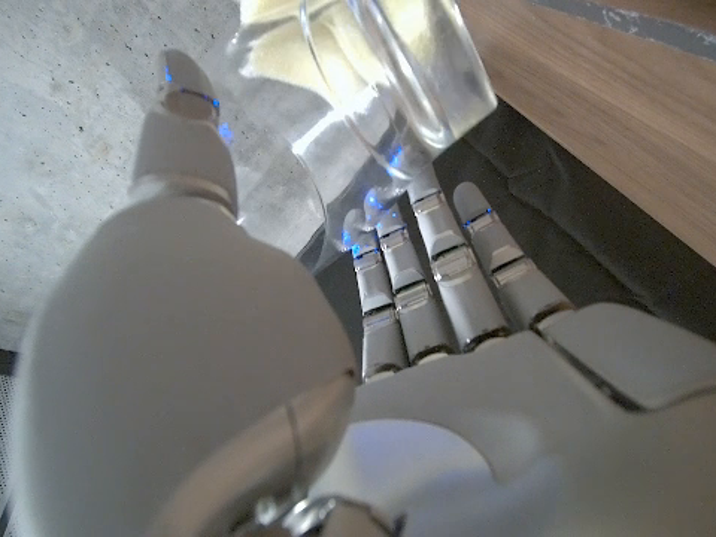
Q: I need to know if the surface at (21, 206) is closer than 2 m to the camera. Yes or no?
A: yes
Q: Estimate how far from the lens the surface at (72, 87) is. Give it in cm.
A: 76.8 cm
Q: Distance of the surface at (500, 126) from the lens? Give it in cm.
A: 66.0 cm
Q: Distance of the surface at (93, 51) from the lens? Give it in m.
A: 0.737 m
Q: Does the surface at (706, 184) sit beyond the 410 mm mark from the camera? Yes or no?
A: no
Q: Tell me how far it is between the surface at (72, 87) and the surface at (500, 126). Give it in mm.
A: 909 mm
